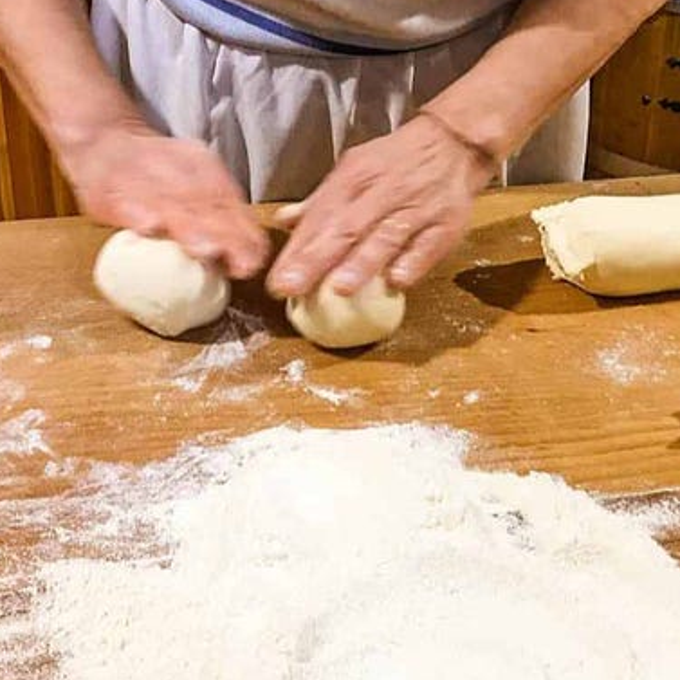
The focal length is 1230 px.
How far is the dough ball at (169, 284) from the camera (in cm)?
92.0
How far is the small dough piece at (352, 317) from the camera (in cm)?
93.7
